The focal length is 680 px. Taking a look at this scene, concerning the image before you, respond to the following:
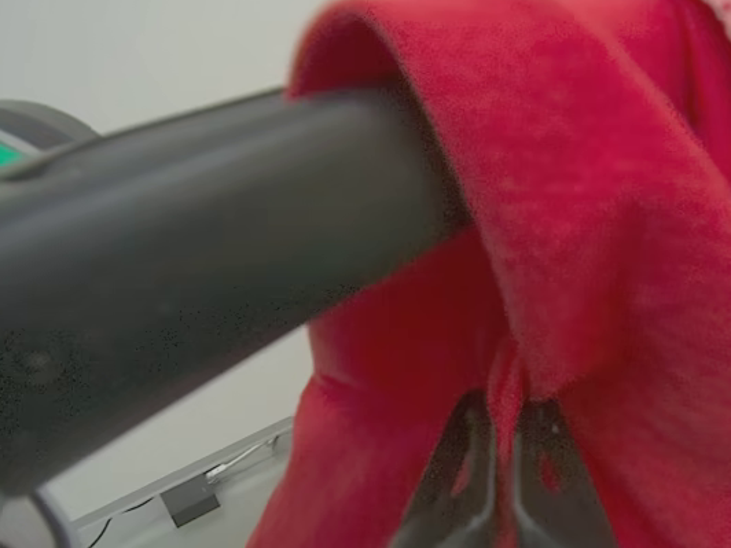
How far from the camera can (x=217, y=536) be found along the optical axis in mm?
819

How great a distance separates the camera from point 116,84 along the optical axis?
0.847 m

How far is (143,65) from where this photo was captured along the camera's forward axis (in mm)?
851

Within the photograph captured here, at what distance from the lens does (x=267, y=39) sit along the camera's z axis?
90.7 centimetres

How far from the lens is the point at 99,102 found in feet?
2.762

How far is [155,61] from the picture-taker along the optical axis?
0.854 metres

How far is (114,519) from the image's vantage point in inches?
35.00

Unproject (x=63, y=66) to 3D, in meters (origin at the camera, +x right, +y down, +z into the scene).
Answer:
(-0.310, -0.216, 0.816)

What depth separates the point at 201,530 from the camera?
83.6 cm

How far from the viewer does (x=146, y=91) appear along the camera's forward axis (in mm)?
860
